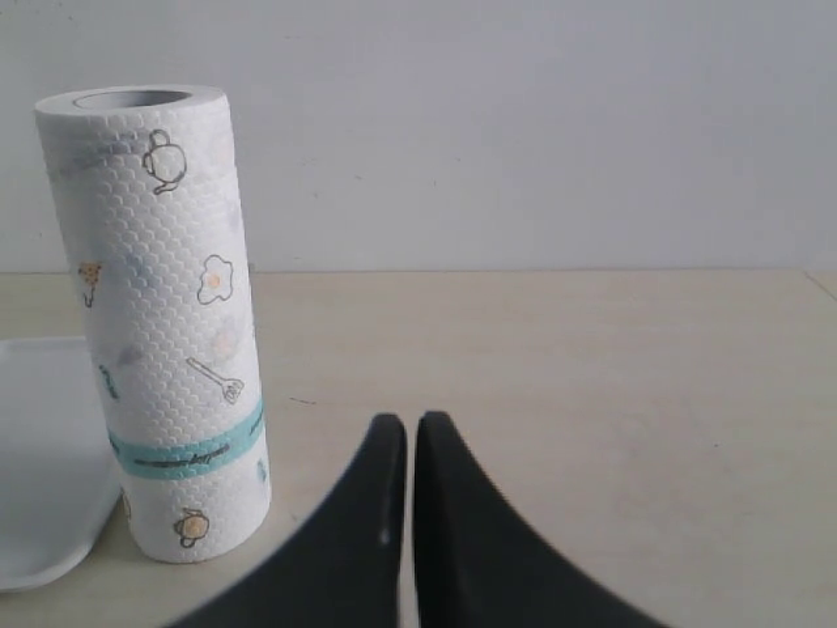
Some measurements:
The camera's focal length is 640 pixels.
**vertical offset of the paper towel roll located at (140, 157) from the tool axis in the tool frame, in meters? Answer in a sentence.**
To line the gripper up with the paper towel roll located at (140, 157) in its own frame, it must move 0.027 metres up.

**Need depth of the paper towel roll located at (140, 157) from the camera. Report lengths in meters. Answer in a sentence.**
The camera's distance to the paper towel roll located at (140, 157) comes out to 0.272 metres.

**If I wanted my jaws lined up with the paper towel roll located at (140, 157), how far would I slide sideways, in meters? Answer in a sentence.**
The left/right gap between the gripper fingers and the paper towel roll located at (140, 157) measures 0.113 metres left.

